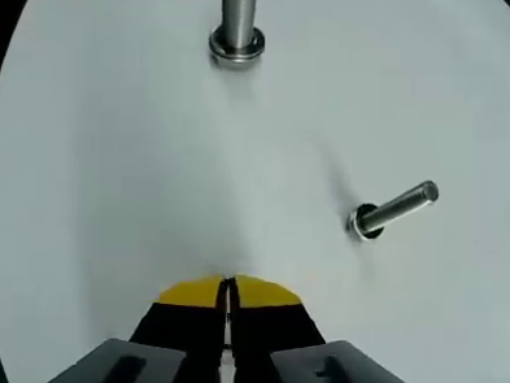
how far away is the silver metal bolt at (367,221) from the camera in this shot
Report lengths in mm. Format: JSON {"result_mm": 118}
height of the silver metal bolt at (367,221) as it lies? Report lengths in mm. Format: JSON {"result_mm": 59}
